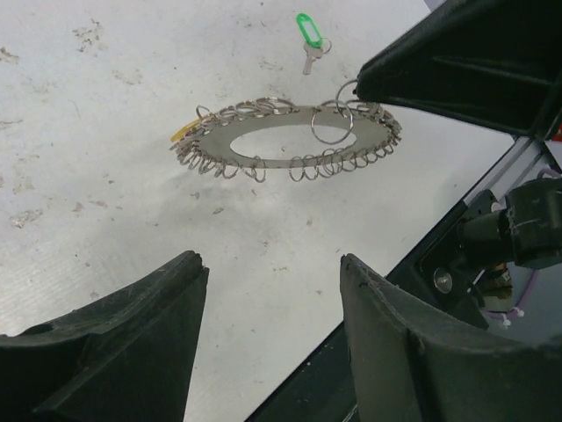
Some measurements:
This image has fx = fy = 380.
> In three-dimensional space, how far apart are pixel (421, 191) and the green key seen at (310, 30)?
0.244 meters
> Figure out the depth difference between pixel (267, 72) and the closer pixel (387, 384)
0.341 meters
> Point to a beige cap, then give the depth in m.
I can't answer that: there isn't a beige cap in the photo.
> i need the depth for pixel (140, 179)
0.323 meters
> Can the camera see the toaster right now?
Nope
